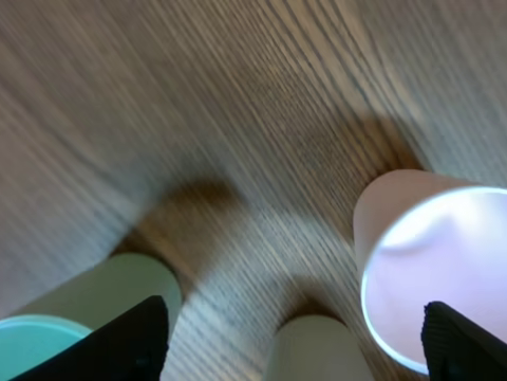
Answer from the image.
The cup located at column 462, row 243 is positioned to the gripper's right.
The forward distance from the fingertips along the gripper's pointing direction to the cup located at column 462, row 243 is eighty-two millimetres.
